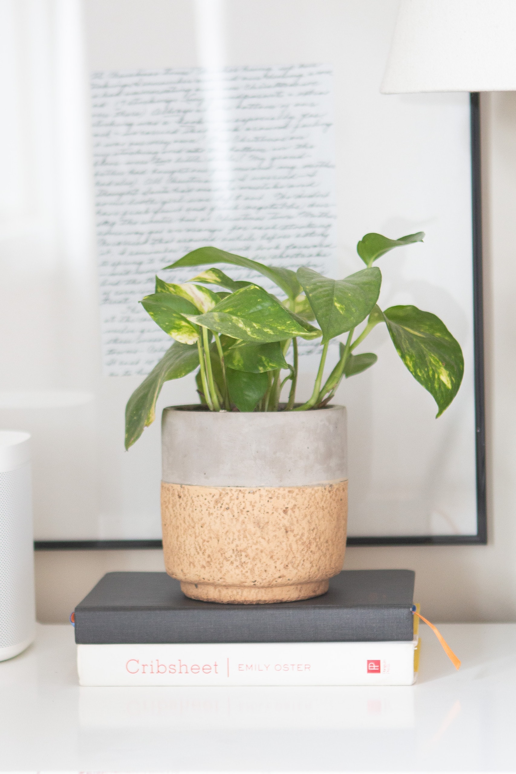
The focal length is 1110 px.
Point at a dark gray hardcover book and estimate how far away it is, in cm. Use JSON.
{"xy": [247, 623], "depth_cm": 76.9}
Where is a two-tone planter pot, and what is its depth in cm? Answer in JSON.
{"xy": [253, 502], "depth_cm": 75.7}
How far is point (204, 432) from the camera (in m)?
0.76
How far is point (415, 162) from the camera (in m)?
0.90
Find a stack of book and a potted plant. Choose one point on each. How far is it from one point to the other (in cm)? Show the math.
Stack of book: pixel (248, 635), depth ≈ 76.9 cm
Potted plant: pixel (258, 440), depth ≈ 75.7 cm
Offset in the image plane ≈ 13.6 cm
Depth offset = 76.9 - 75.7 = 1.2 cm
Distance = √(offset in the image plane² + depth offset²) = √(13.6² + 1.2²) = 13.7 cm
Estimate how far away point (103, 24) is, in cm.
90.0
